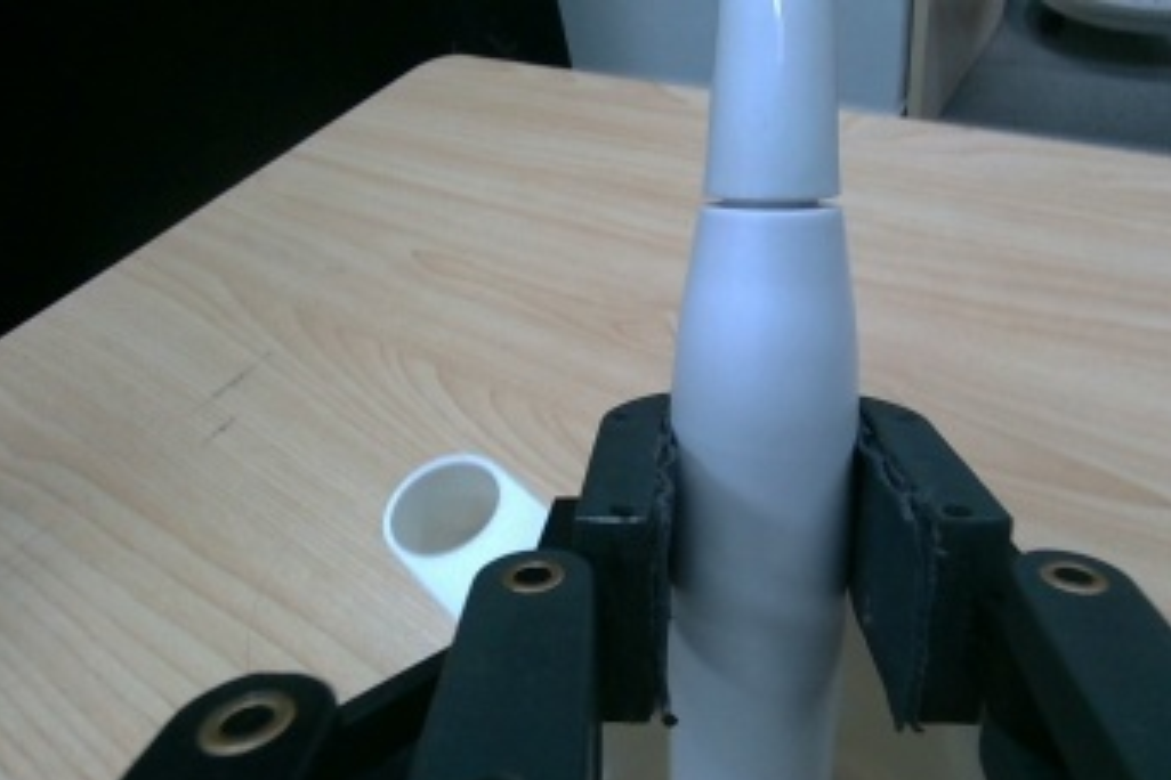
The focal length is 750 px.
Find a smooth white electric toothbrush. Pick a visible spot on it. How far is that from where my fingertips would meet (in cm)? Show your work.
Where the fingertips would meet: pixel (752, 453), depth: about 11.2 cm
Smooth white electric toothbrush: pixel (758, 412), depth: about 8.8 cm
Forward = object depth - fingertip depth = 8.8 - 11.2 = -2.4 cm
Right of the fingertips: about -0.1 cm
Down from the fingertips: about -0.6 cm
Distance = sqrt(forward^2 + right^2 + down^2) = sqrt((-2.4)^2 + (-0.1)^2 + (-0.6)^2) = 2.5 cm
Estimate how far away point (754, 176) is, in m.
0.087
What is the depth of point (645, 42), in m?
1.436
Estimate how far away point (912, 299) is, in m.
0.285
